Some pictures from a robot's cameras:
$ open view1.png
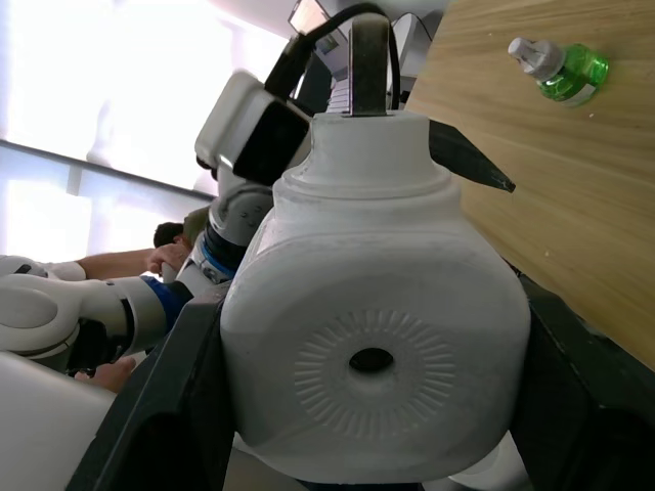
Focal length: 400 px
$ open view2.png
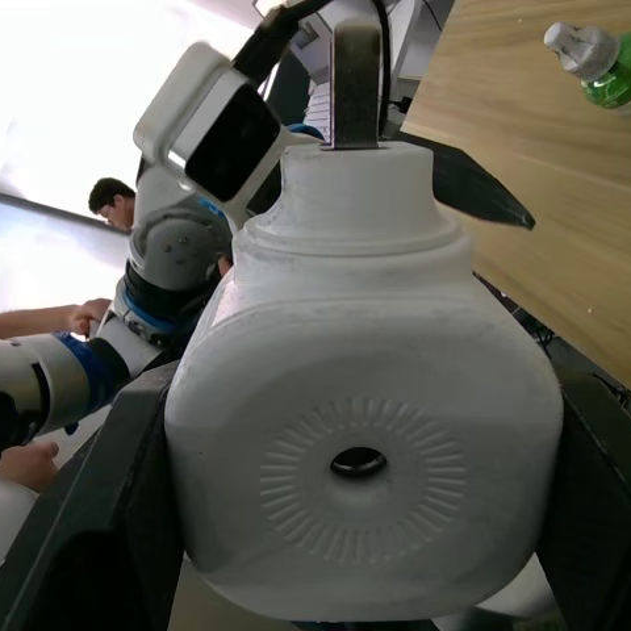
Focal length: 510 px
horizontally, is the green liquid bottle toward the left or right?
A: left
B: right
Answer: B
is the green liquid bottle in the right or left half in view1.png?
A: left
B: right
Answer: B
